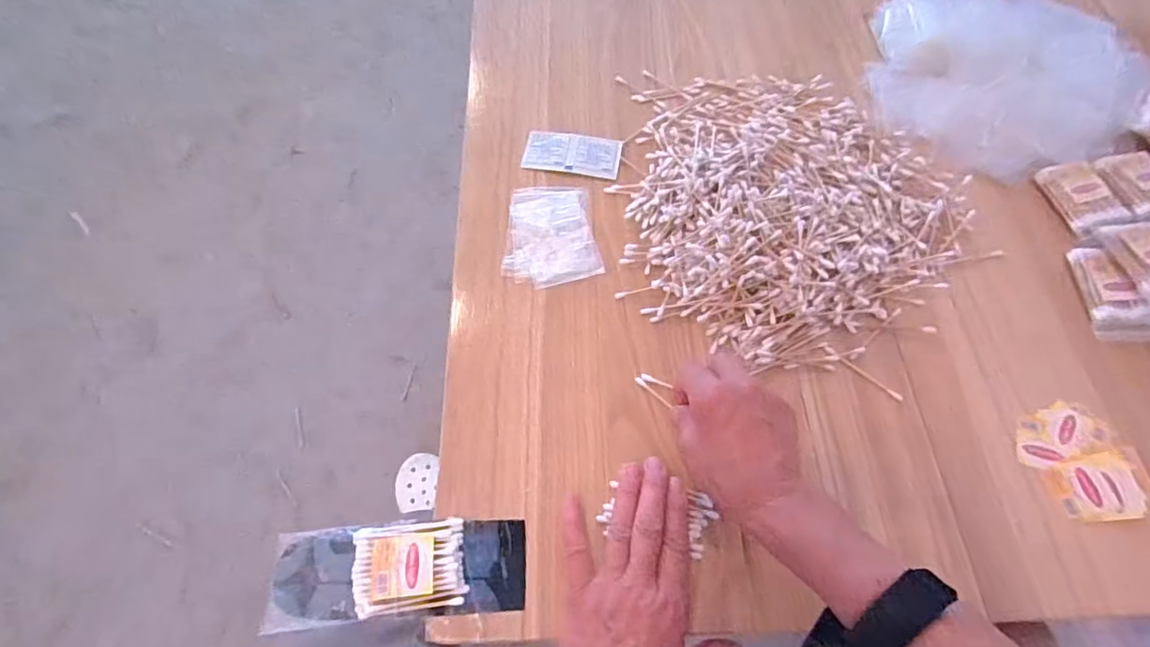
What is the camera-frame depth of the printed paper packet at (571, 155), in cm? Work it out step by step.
Edges: (525, 148), (620, 160)
Physical size across the line of sight: about 10.1 cm
Apparent size = sqrt((620 - 525)^2 + (160 - 148)^2) = 96 px
Focal length: about 560 px
Distance = focal length * physical size / apparent size = 560 * 10.1 / 96 = 58.9 cm
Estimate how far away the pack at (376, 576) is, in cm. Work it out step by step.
Edges: (270, 585), (462, 561)
Physical size across the line of sight: about 13.7 cm
Apparent size = sqrt((462 - 270)^2 + (585 - 561)^2) = 193 px
Distance = focal length * physical size / apparent size = 560 * 13.7 / 193 = 39.8 cm
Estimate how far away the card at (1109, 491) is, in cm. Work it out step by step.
Edges: (1059, 497), (1149, 497)
Physical size across the line of sight: about 6.9 cm
Apparent size = 1149 - 1059 = 90 px
Distance = focal length * physical size / apparent size = 560 * 6.9 / 90 = 42.9 cm
